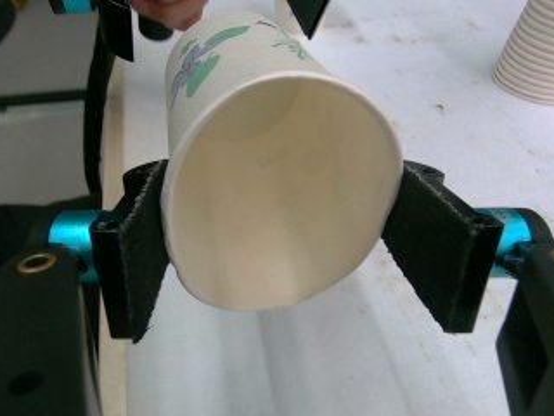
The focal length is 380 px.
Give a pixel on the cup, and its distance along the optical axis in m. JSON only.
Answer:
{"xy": [281, 200], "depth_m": 0.128}

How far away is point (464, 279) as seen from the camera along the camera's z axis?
0.080 meters

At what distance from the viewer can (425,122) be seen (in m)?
0.309

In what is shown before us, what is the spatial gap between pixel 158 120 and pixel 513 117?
288 millimetres

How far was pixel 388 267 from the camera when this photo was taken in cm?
21.9

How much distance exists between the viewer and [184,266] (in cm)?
9.4

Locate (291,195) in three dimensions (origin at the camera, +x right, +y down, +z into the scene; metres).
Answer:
(0.005, -0.004, 0.127)

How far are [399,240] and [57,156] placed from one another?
1.277 meters

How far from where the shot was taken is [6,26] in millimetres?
344

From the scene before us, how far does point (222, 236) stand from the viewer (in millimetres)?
113

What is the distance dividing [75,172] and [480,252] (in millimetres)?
1220

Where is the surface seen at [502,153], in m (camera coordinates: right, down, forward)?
(0.165, -0.040, 0.288)

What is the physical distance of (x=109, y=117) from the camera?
29.9 centimetres

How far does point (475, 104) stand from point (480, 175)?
0.296 ft

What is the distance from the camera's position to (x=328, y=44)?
390 mm

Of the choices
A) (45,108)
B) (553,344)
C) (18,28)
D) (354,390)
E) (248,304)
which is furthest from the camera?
(18,28)

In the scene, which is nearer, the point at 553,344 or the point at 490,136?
the point at 553,344

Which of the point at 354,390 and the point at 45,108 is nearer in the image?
the point at 354,390
